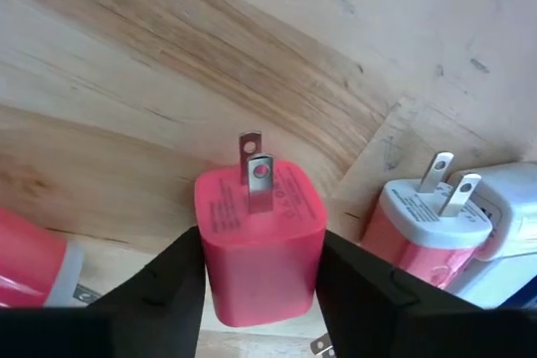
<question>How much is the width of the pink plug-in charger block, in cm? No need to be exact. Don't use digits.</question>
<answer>Three centimetres</answer>
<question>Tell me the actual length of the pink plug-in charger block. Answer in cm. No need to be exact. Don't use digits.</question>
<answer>Six centimetres</answer>
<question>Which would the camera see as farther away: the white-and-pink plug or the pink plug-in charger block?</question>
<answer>The white-and-pink plug</answer>
